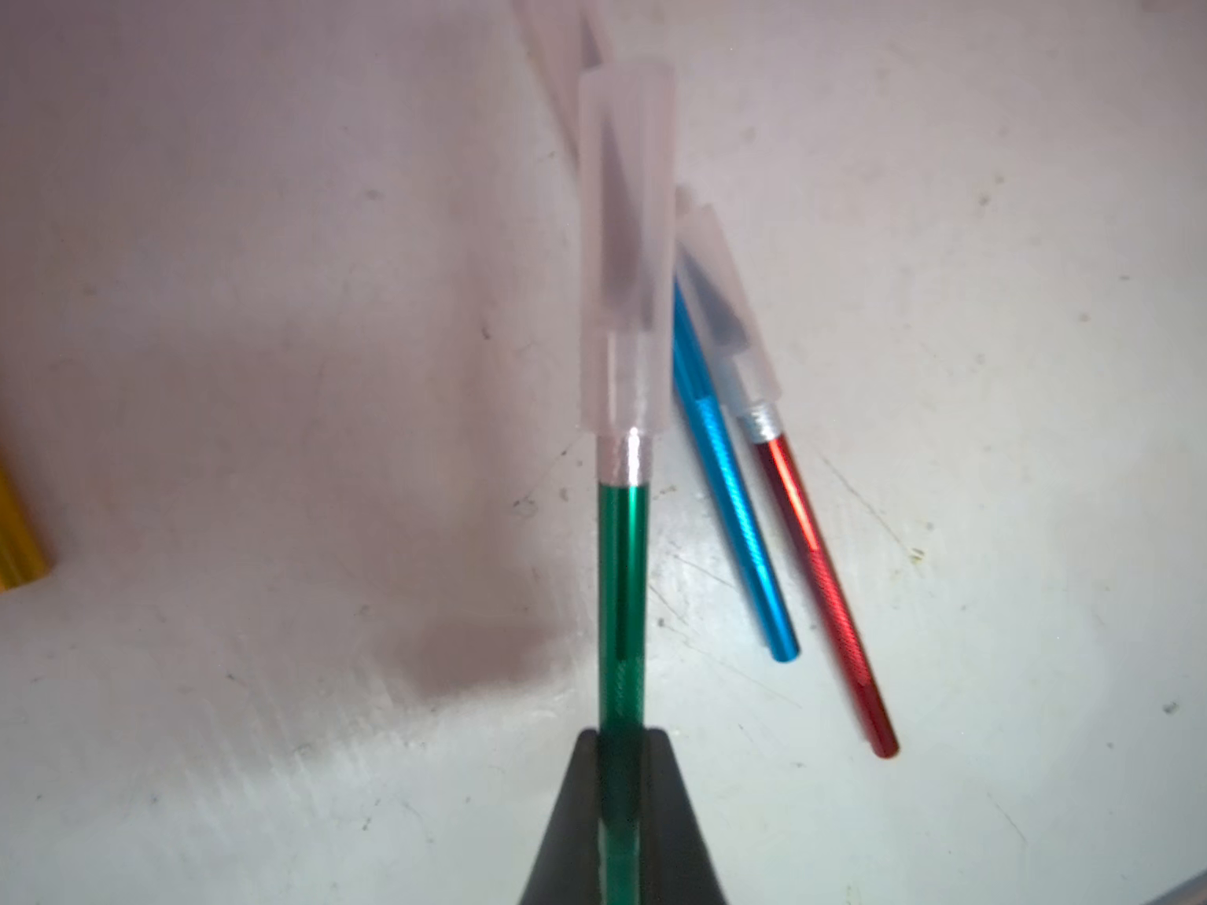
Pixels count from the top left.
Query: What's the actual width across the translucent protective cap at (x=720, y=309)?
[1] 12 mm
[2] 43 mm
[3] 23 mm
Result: [1] 12 mm
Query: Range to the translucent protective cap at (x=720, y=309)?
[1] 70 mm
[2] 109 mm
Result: [2] 109 mm
